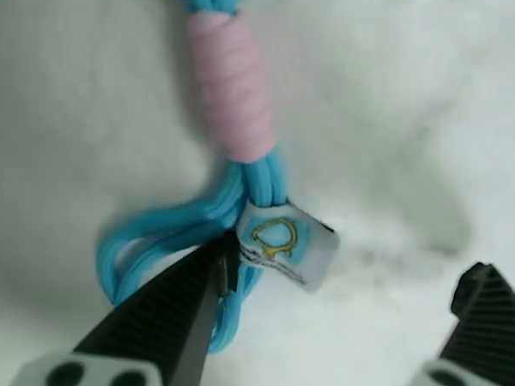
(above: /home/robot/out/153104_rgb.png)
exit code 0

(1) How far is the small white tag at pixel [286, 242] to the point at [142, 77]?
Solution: 7.4 centimeters
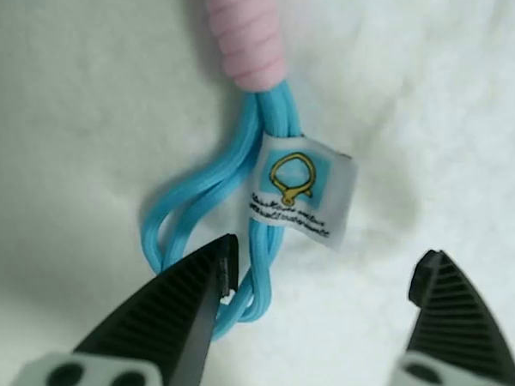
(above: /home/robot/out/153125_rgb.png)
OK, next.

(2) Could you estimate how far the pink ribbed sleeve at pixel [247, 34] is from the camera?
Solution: 11.6 centimeters
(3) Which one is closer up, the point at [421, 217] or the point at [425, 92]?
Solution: The point at [425, 92]
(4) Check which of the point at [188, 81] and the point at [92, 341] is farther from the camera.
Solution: The point at [188, 81]
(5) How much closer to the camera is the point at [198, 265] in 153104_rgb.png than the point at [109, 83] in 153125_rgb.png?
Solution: 2.1 centimeters
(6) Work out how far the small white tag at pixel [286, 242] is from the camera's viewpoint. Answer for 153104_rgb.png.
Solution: 13.7 centimeters
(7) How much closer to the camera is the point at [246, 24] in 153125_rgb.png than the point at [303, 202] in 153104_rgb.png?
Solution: 3.2 centimeters
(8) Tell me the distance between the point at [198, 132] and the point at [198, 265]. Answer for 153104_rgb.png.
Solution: 4.8 centimeters
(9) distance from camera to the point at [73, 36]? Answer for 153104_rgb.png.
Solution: 12.3 centimeters
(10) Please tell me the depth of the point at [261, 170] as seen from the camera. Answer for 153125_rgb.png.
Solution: 13.7 centimeters
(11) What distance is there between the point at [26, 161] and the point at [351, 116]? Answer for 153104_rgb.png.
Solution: 11.9 centimeters
